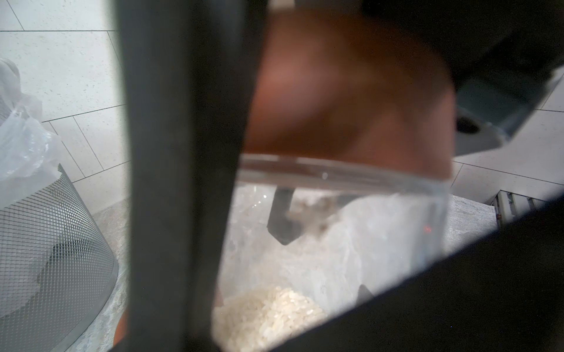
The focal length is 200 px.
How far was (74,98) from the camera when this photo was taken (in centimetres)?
40.2

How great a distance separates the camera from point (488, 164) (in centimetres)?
44.3

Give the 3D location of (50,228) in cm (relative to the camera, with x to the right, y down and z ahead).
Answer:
(-24.8, 4.5, 21.8)

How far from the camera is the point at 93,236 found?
0.917 feet

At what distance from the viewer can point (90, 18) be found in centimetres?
38.8

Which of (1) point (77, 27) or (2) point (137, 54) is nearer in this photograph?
(2) point (137, 54)

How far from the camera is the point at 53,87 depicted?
376mm

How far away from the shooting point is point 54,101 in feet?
1.253

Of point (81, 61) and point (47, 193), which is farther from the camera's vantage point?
point (81, 61)

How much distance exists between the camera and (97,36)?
402mm

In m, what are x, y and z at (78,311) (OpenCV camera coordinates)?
(-0.256, 0.156, 0.257)

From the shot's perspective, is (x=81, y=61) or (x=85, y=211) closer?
(x=85, y=211)

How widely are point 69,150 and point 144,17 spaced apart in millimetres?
563

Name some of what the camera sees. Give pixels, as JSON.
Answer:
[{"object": "held jar", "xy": [351, 228]}, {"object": "moldy rice", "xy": [268, 314]}]

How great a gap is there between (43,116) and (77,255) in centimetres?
31.1

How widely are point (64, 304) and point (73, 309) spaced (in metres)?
0.013

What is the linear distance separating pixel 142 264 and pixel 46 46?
0.555 metres

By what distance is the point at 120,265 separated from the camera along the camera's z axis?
32.8cm
